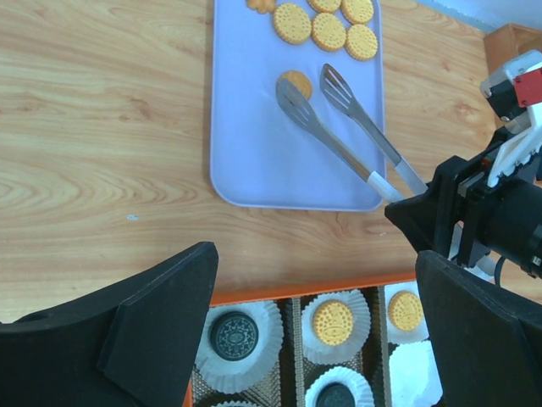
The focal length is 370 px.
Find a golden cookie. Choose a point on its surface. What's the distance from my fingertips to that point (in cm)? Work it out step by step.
Where the fingertips would meet: at (313, 253), depth ≈ 14.9 cm
Golden cookie: at (331, 315), depth ≈ 40.7 cm
Forward = object depth − fingertip depth = 40.7 − 14.9 = 25.8 cm
Right of the fingertips ≈ 1.9 cm
Down from the fingertips ≈ 10.2 cm
Distance = √(forward² + right² + down²) = √(25.8² + 1.9² + 10.2²) = 27.8 cm
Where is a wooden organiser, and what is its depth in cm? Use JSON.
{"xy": [511, 40], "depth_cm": 57.5}
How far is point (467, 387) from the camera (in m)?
0.096
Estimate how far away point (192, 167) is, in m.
0.370
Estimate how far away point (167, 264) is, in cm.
11.4
